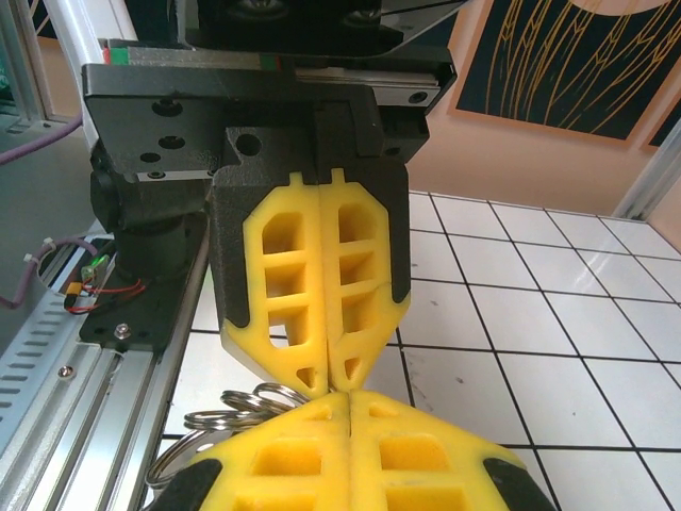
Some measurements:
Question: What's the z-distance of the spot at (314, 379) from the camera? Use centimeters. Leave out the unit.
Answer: 11.0

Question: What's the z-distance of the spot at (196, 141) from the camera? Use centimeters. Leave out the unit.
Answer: 11.3

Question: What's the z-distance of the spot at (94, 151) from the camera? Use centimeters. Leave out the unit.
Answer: 32.2

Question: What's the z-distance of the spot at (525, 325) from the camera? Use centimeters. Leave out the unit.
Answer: 46.6

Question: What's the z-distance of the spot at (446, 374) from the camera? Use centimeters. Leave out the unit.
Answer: 39.4

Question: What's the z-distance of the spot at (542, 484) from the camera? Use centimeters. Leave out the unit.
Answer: 32.8

